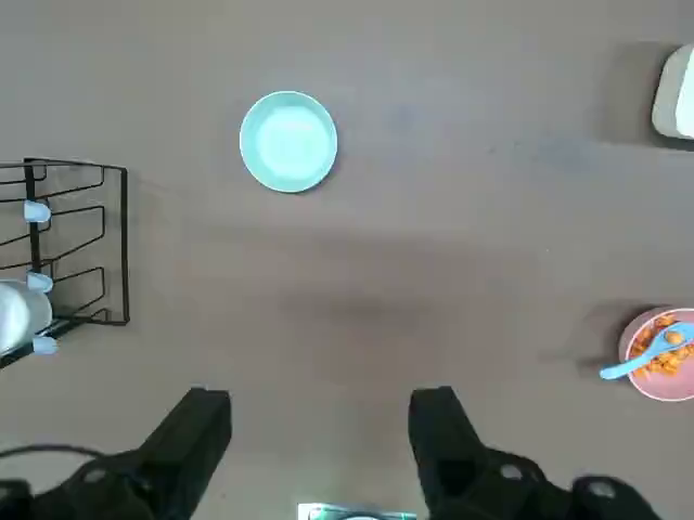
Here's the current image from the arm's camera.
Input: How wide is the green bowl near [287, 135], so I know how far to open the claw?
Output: 4.8 inches
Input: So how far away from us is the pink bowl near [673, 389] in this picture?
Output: 22.9 inches
